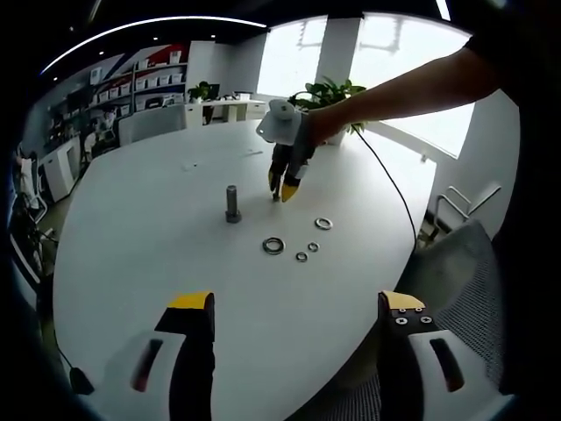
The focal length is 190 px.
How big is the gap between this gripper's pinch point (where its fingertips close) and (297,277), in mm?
151

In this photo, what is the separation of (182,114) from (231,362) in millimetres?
1211

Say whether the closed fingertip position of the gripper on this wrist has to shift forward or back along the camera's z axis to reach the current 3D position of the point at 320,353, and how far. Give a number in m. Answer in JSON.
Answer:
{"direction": "forward", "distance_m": 0.058}

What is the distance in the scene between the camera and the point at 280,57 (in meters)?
2.982

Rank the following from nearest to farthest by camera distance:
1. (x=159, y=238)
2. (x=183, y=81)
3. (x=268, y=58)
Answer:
(x=159, y=238), (x=268, y=58), (x=183, y=81)

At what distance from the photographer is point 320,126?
30.7 cm

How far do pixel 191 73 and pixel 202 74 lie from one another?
36.9 centimetres

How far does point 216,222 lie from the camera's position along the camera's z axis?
1.079ft

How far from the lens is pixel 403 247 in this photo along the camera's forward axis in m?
0.344

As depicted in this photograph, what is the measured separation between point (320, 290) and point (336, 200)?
10.31 inches

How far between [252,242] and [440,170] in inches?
98.62

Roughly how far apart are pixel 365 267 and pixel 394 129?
2.508 metres

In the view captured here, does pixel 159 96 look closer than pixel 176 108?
No

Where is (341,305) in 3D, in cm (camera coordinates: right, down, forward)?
(7.0, 12.9, 23.1)

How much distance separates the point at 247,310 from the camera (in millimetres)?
209

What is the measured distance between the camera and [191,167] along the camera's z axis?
0.493 m

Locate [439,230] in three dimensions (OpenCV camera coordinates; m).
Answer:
(1.299, 0.145, 1.244)

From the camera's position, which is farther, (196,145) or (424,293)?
(196,145)

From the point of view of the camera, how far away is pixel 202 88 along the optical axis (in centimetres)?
257.3

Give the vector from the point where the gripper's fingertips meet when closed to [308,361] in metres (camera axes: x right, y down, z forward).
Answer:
(0.015, 0.113, 0.048)

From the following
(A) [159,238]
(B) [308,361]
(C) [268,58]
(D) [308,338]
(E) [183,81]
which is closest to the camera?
(B) [308,361]

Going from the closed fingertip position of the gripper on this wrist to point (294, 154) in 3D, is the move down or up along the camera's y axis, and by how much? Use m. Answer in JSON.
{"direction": "up", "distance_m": 0.166}

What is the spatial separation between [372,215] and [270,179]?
0.847ft

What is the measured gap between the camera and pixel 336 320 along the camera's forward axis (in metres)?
0.212

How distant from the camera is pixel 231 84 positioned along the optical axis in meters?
4.351

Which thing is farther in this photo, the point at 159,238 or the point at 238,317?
the point at 159,238

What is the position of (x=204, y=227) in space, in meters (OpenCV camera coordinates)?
(-0.159, 0.025, 0.311)
